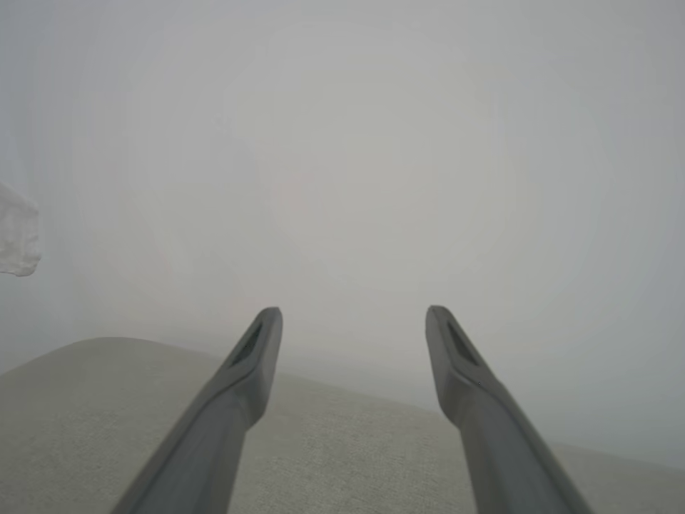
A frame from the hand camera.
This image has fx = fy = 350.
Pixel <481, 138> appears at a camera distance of 437 millimetres.
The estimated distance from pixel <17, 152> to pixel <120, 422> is 748 millimetres.
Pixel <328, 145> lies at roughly 511 millimetres from the camera.
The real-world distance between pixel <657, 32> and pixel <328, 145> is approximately 392 millimetres.
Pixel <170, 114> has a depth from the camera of 596 millimetres.
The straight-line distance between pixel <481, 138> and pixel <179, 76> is 480 millimetres.
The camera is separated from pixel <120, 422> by 388 millimetres.
